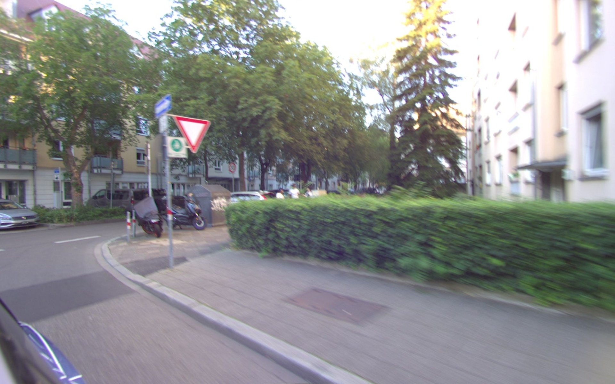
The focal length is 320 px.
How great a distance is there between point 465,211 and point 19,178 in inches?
1045

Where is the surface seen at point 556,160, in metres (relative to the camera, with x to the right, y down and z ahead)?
(6.71, -0.78, 8.44)

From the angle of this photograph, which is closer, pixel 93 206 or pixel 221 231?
pixel 221 231

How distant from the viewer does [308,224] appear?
607cm

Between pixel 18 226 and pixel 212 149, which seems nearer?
pixel 212 149

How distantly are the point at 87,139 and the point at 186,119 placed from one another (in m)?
18.9

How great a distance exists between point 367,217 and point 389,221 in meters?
0.38

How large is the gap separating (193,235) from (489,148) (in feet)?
61.9

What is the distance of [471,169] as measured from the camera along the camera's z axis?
31135 millimetres

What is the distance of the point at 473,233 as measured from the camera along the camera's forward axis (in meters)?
4.16

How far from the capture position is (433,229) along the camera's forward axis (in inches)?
176

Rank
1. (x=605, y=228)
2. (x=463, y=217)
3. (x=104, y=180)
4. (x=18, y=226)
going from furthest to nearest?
(x=104, y=180) > (x=18, y=226) > (x=463, y=217) > (x=605, y=228)

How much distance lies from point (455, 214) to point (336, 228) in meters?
2.05

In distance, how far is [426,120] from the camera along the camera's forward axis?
68.0 ft

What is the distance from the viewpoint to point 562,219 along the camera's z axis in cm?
351

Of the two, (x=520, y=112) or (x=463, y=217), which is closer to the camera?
(x=463, y=217)

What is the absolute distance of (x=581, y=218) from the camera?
138 inches

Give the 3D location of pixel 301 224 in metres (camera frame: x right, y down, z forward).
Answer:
(-0.02, 0.64, 6.27)

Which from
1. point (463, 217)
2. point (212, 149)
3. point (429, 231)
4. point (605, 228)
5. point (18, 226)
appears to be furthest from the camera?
point (18, 226)

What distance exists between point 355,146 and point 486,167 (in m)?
9.09

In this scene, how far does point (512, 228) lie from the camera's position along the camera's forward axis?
12.7 feet

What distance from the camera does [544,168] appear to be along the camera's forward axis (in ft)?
34.4

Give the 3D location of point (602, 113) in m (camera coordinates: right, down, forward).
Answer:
(6.90, -1.75, 7.37)
